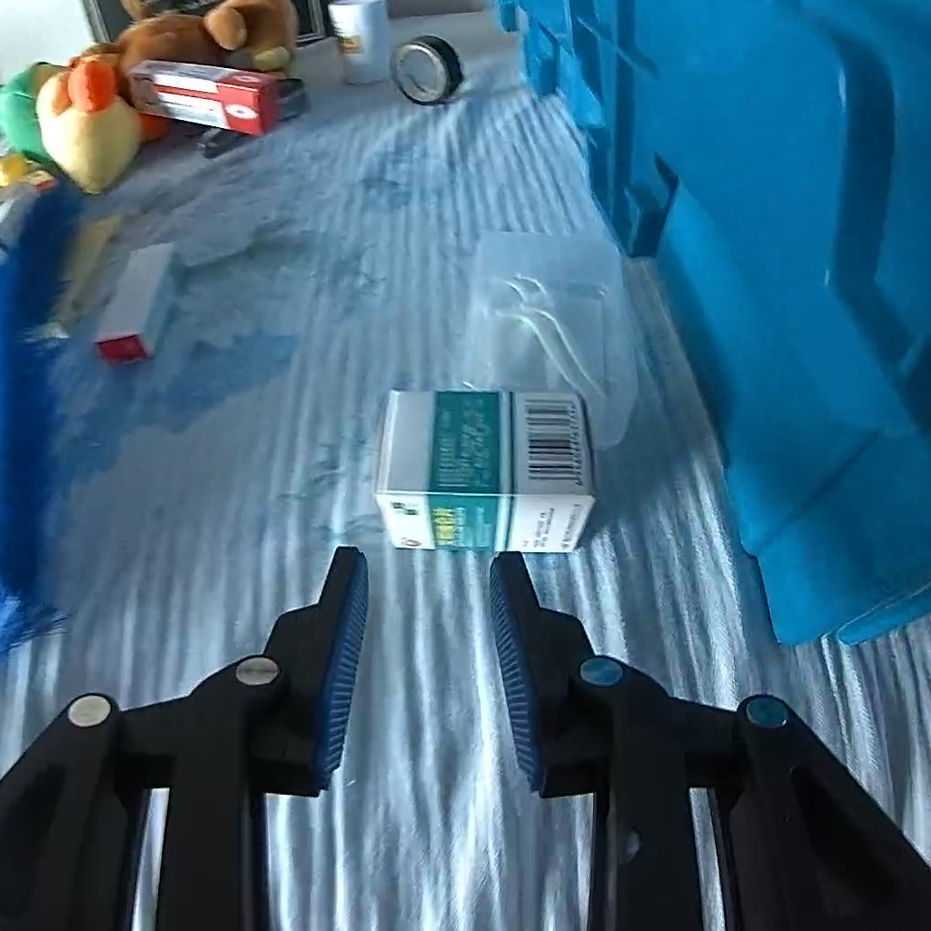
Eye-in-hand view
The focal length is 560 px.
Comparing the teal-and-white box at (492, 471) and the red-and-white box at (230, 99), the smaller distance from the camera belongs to the teal-and-white box.
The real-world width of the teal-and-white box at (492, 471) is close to 5.9 cm.
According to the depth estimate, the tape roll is 35.2 cm from the camera.
